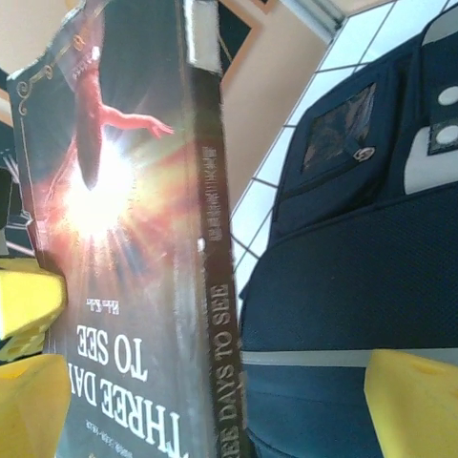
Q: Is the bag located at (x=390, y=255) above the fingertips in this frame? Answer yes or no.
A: yes
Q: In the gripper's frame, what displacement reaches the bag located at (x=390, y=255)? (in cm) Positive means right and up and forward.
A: +10.5, -3.8, +12.5
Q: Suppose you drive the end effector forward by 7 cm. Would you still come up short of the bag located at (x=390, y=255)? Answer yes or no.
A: yes
